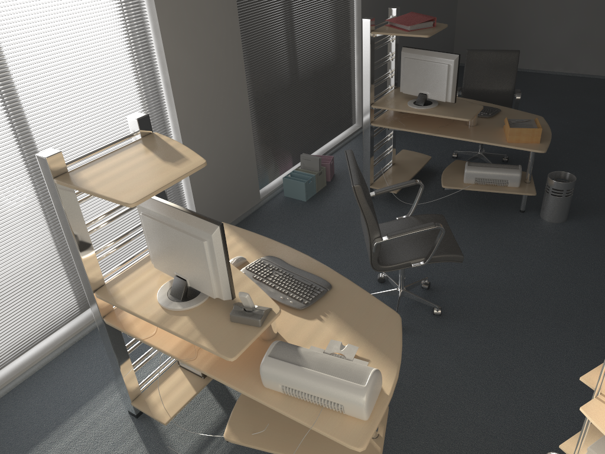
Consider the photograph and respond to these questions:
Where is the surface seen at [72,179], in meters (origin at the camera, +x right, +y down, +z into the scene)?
(-0.91, -0.19, 2.09)

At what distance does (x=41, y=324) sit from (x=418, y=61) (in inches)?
131

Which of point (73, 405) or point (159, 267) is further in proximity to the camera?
point (73, 405)

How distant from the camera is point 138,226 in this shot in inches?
102

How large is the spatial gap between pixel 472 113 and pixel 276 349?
2.80 meters

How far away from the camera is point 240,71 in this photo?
13.7 feet

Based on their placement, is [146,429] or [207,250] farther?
[146,429]

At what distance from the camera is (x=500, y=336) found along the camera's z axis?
324cm

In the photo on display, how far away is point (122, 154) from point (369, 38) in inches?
98.6

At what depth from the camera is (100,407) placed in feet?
9.73

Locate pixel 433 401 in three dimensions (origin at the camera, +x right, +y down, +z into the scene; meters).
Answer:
(0.72, 0.95, 2.85)

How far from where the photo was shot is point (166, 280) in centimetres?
246

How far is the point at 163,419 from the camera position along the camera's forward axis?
8.86 feet

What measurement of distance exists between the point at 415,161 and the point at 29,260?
349 centimetres

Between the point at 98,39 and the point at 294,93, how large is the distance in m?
2.11

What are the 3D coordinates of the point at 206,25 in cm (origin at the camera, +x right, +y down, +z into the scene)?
(-69, -145, 376)

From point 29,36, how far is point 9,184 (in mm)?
832

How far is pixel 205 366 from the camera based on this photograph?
219cm

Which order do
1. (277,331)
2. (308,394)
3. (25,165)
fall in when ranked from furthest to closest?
(25,165) → (277,331) → (308,394)

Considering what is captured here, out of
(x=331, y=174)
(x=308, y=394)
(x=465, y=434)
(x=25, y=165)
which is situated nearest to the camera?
(x=308, y=394)

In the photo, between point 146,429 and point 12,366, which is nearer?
point 146,429

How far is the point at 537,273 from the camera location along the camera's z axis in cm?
373

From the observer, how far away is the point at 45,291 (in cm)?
326
